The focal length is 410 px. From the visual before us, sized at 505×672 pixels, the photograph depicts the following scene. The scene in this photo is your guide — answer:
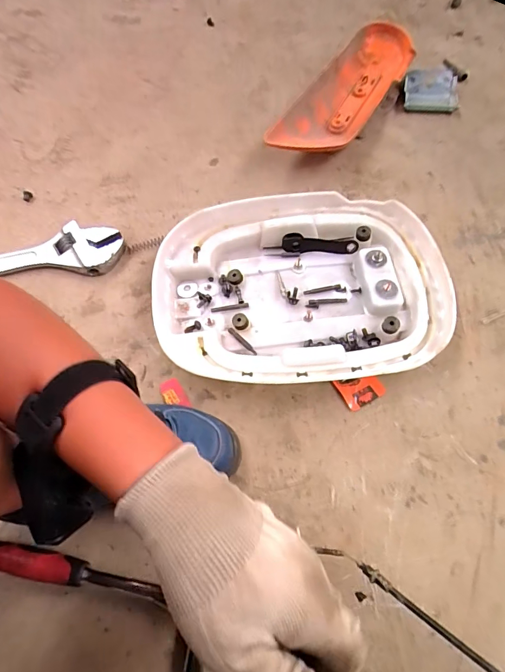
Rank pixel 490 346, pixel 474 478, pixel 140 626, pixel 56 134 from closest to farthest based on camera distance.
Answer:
pixel 140 626
pixel 474 478
pixel 490 346
pixel 56 134

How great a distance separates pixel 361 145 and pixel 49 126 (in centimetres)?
53.6

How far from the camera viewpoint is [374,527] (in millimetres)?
434

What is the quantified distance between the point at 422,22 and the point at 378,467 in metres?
0.988

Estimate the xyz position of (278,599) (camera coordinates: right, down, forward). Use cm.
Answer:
(1.2, 12.2, 18.9)

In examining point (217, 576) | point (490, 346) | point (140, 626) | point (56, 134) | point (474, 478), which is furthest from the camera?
point (56, 134)

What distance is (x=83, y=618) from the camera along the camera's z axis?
1.341ft

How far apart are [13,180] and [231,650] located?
722 millimetres

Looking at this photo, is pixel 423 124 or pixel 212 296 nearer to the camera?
pixel 212 296

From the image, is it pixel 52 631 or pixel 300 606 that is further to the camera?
pixel 52 631

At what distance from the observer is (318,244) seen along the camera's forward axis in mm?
568

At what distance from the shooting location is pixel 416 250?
1.834 ft

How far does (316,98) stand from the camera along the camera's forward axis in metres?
0.721

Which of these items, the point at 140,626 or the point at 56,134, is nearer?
the point at 140,626

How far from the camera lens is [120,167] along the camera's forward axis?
658mm

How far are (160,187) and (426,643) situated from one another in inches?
26.43

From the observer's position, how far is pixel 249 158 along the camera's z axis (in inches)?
26.65

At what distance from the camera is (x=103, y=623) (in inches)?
15.97

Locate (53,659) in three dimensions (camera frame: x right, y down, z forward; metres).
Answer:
(-0.194, 0.317, 0.399)

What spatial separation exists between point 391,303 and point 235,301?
0.650 feet

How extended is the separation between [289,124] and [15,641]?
762 mm

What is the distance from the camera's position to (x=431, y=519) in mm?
433

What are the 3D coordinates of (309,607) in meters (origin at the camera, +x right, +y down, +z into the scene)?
(0.027, 0.128, 0.193)
